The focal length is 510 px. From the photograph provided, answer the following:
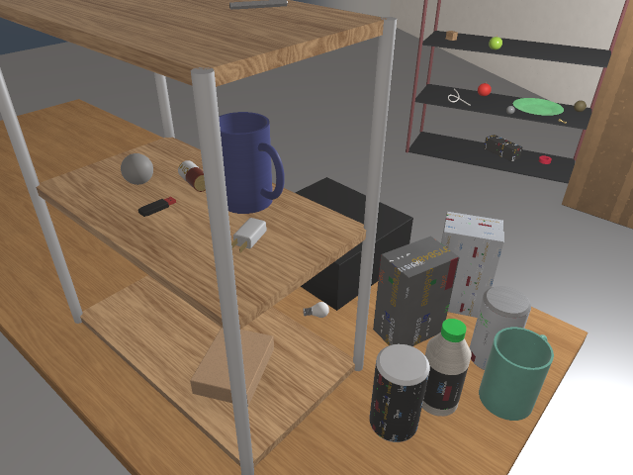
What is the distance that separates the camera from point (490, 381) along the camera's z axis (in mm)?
699

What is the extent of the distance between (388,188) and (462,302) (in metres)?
1.69

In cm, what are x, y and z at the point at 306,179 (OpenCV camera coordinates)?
(-5.2, -29.1, 257.5)

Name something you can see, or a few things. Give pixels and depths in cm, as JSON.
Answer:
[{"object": "mug", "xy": [249, 162], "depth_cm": 61.5}, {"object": "can", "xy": [398, 392], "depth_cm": 61.5}, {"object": "USB stick", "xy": [156, 206], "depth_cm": 65.2}]

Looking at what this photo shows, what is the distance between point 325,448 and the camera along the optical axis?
667 millimetres

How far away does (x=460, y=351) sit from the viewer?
0.65m

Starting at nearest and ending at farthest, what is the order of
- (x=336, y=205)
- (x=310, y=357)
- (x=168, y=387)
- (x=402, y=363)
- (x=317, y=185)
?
(x=402, y=363) < (x=168, y=387) < (x=310, y=357) < (x=336, y=205) < (x=317, y=185)

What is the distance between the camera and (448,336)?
0.64 metres

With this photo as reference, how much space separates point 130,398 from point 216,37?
528 mm

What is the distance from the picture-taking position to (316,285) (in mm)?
893

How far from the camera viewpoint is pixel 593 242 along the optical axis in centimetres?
215.4

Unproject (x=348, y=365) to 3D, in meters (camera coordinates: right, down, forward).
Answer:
(0.048, 0.191, 0.764)

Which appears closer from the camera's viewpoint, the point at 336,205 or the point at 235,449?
the point at 235,449

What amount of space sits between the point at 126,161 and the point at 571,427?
136.4 cm

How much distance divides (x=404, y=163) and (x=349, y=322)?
1.99 metres

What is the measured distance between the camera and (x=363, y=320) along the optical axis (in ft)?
2.34

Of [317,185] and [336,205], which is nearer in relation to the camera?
[336,205]

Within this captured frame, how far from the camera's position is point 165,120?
0.83 metres
